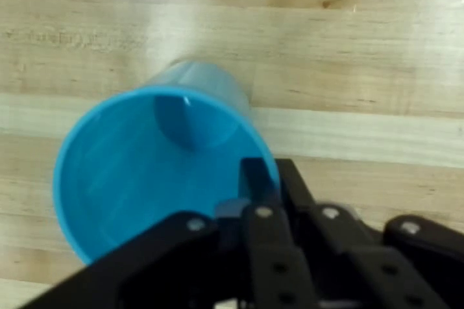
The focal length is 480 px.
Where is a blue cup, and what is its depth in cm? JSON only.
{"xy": [155, 147], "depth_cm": 25.0}
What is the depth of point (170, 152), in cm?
25.7
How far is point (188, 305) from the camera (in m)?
0.121
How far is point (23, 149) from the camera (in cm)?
29.2
